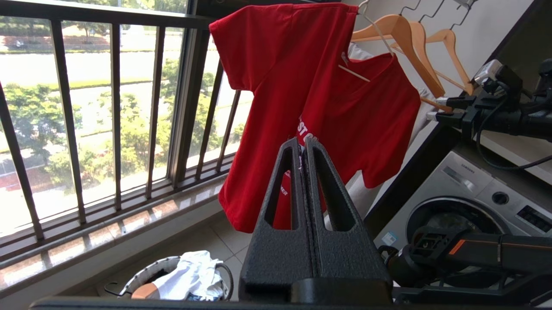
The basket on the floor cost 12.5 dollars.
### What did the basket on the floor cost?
12.5 dollars

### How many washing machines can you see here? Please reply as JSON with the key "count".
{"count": 1}

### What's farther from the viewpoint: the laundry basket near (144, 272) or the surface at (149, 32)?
the laundry basket near (144, 272)

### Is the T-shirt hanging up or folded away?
Hanging up

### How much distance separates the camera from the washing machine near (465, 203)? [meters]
about 1.293 m

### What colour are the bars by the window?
The bars by the window are black.

